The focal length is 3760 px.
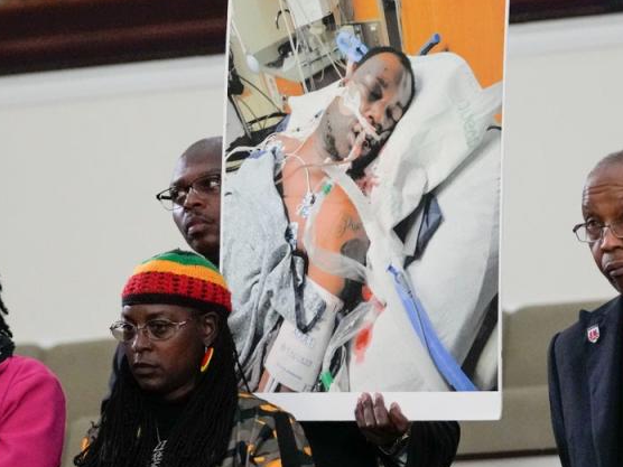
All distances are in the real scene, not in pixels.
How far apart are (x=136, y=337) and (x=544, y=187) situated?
17.1 feet

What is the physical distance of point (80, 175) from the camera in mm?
11675

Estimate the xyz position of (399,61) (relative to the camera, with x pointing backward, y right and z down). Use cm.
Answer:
(-615, 14, -28)

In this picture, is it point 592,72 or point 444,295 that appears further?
point 592,72

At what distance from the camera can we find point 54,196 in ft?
38.4

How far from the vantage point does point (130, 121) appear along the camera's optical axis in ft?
38.1

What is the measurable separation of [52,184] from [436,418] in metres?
6.04

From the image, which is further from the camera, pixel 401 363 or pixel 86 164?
pixel 86 164

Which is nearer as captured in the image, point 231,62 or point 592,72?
point 231,62

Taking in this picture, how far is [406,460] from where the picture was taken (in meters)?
5.76

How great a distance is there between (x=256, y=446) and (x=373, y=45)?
0.90 metres

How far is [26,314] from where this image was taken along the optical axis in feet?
38.2

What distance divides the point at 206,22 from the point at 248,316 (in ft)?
22.5

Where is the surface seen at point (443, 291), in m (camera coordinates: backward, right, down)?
(-5.95, 0.21, 0.09)

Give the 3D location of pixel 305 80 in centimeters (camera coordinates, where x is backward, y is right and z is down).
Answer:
(-628, -1, -26)

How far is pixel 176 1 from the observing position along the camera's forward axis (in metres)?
13.7

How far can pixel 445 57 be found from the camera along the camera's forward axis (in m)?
6.05

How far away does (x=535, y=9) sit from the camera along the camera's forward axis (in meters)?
11.8

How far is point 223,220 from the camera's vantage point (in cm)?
618

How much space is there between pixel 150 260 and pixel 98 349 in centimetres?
451

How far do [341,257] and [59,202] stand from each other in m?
5.65
